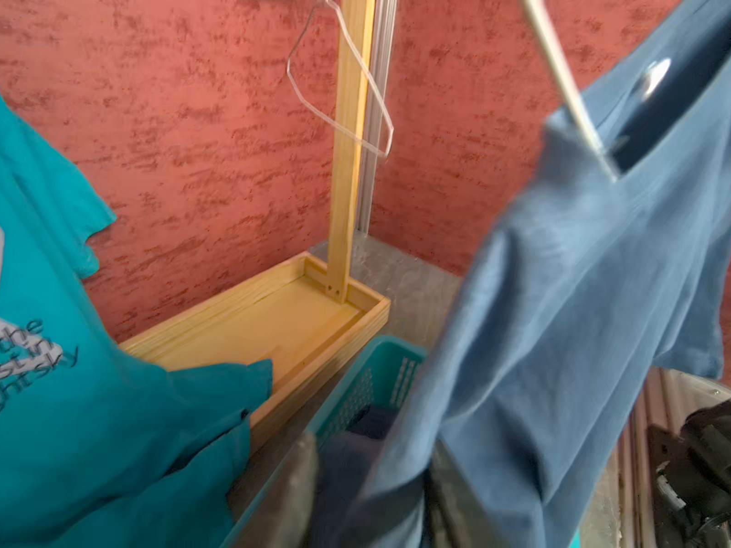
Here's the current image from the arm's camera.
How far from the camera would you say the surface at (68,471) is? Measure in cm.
30.7 centimeters
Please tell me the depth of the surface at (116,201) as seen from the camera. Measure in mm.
422 millimeters
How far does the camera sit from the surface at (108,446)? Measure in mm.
352 millimeters
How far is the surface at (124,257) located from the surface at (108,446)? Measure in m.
0.242 meters
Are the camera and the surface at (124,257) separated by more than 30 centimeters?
Yes
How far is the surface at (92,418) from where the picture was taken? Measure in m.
0.347 meters
